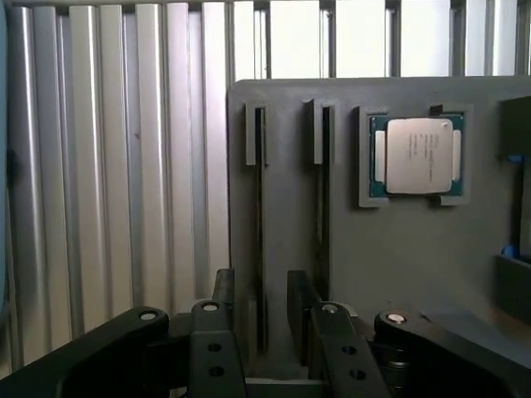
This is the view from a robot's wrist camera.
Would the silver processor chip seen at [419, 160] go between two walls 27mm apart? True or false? false
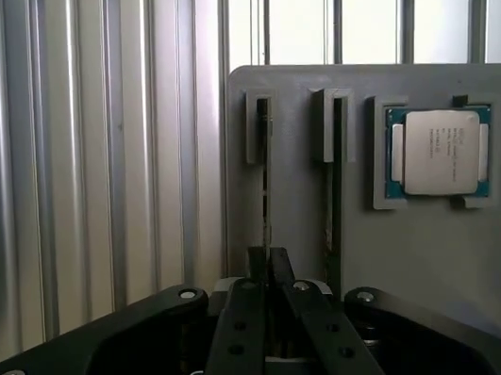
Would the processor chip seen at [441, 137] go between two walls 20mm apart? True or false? false
